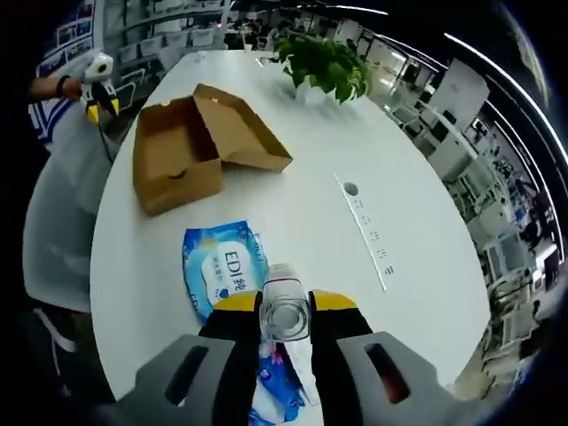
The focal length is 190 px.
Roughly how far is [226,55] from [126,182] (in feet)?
4.238

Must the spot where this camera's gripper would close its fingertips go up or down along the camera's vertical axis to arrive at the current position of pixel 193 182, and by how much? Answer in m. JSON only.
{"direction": "up", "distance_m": 0.101}

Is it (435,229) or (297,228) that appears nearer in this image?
(297,228)

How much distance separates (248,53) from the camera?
109.5 cm

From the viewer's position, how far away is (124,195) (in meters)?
0.296

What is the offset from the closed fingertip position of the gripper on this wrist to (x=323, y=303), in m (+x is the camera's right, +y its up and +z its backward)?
(0.010, 0.005, 0.036)

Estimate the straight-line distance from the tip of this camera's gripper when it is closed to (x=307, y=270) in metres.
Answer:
0.191

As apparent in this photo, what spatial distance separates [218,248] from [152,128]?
40.9cm

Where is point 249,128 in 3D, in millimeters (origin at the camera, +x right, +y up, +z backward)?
(-94, 220, -467)

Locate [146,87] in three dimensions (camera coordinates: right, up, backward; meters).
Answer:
(-1.734, 1.539, -1.482)

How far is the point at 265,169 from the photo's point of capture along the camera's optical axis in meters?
0.410

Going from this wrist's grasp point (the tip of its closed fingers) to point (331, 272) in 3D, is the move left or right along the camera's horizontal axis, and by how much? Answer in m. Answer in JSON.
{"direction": "right", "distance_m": 0.072}

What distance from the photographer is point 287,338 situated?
82 mm

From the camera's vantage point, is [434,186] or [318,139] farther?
[434,186]

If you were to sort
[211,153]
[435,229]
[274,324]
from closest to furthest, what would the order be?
[274,324], [211,153], [435,229]

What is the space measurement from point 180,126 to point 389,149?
0.718 meters

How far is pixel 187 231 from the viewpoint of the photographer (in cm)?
24.6

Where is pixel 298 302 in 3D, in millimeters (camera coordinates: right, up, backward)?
(8, -51, -95)

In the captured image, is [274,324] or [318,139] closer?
[274,324]

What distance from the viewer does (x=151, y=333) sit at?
0.621 feet

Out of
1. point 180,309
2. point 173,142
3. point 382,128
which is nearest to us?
point 180,309

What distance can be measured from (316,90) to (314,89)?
0.011 metres

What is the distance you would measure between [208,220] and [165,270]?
11.9 centimetres

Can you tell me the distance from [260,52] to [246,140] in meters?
1.417

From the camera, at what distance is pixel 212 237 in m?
0.262

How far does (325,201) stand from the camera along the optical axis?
40.0 cm

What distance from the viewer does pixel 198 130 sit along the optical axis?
1.410 feet
